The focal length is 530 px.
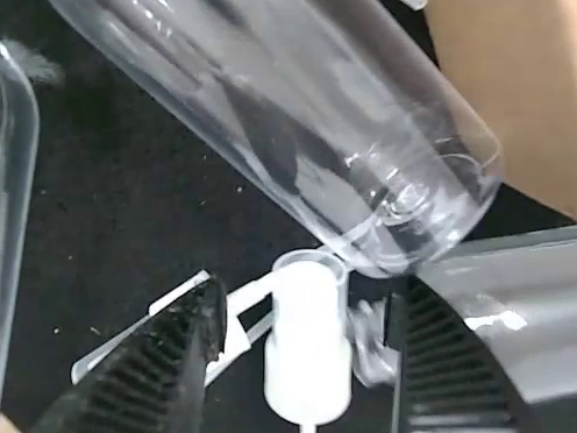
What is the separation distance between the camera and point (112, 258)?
13.7cm

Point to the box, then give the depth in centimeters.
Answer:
(525, 69), 9.8 centimeters

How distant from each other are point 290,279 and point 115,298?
49 millimetres

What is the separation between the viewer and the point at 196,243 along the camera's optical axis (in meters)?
0.139

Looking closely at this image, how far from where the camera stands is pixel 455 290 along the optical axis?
0.149 metres

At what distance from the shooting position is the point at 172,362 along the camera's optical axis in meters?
0.101

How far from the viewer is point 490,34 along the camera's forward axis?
10.4 centimetres

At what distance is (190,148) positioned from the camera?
0.426ft

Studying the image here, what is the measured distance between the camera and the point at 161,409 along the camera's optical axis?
3.58 inches

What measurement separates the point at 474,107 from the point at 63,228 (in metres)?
0.104

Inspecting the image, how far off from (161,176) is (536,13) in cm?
8.7

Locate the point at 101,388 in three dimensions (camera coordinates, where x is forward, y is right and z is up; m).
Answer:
(0.092, -0.033, -0.030)

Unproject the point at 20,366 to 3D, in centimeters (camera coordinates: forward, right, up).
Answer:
(14.3, -7.4, -4.1)

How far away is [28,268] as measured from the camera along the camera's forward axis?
0.440 ft

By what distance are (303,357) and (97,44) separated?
0.290ft
